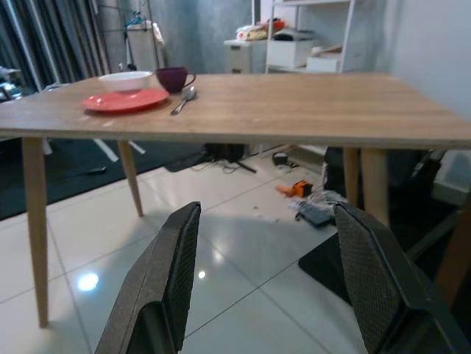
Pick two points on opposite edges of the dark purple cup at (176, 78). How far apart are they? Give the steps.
Actual size ≈ 6.8 cm
Edge pixels: (176, 67), (176, 92)
Apparent size = 92 − 67 = 25 px
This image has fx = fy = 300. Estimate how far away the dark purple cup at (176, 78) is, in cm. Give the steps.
Depth = focal length × actual size / apparent size = 300 × 6.8 / 25 = 81.6 cm
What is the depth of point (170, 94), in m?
0.846
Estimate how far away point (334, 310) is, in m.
0.948
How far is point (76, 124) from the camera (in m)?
0.648
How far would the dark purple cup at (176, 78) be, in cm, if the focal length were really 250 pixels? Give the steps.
Depth = focal length × actual size / apparent size = 250 × 6.8 / 25 = 68.0 cm
